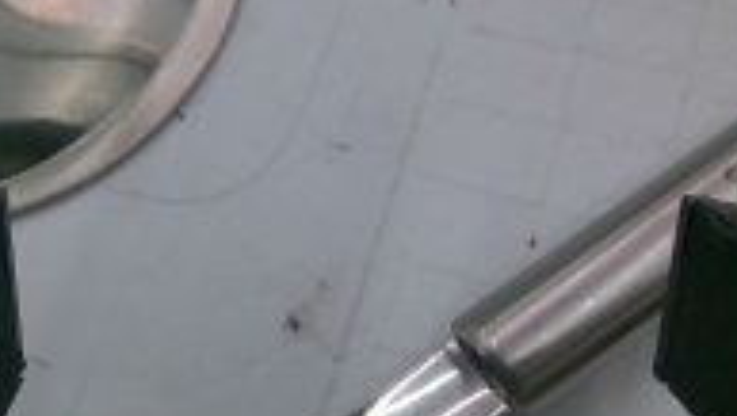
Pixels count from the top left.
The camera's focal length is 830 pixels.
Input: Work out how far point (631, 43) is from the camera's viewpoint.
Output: Approx. 7.8 inches
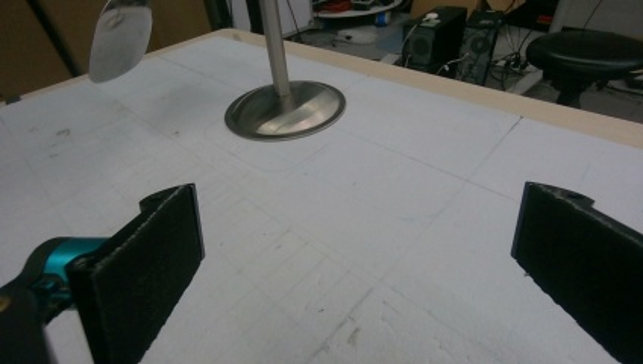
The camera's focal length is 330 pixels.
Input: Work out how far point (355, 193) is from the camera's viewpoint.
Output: Approx. 10.9 inches
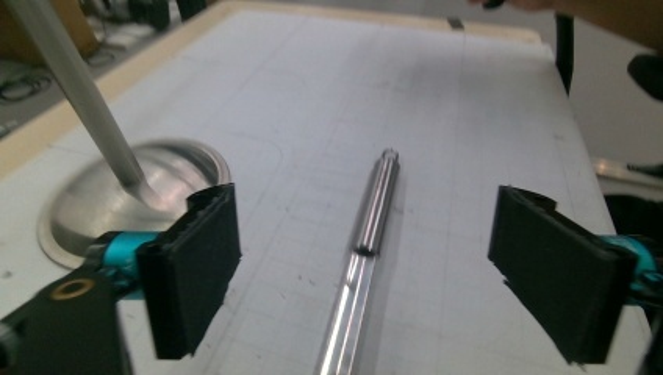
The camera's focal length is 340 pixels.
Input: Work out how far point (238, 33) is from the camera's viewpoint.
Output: Approx. 20.6 inches
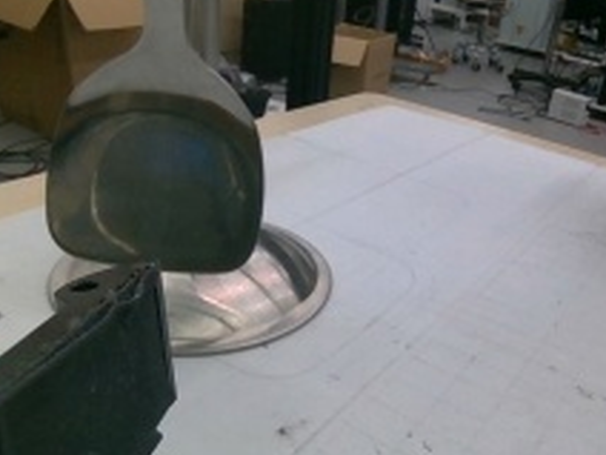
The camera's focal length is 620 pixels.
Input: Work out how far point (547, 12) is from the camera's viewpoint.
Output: Approx. 174.2 inches
